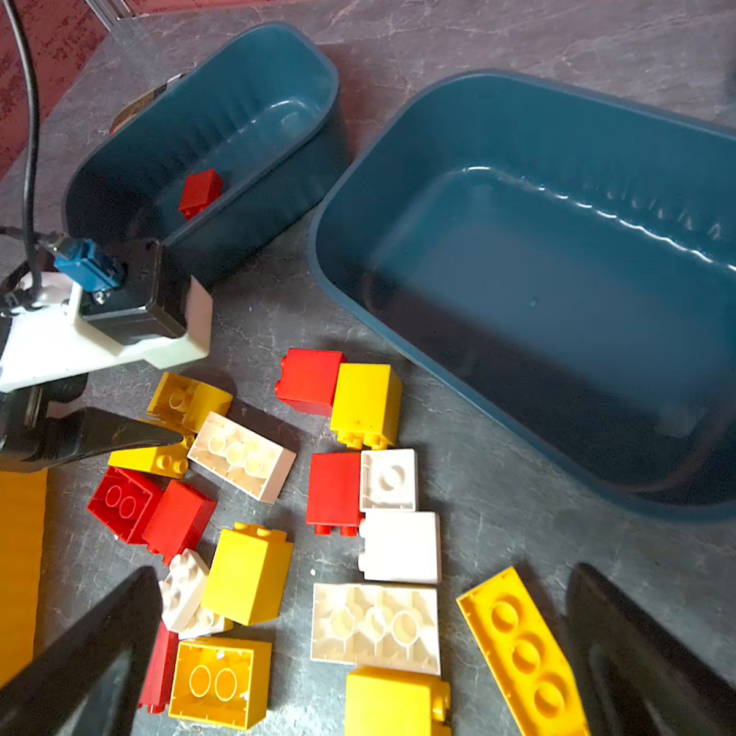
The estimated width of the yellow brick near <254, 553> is 4 cm.
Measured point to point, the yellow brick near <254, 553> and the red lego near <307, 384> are 9 cm apart.
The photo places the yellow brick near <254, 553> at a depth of 22 cm.
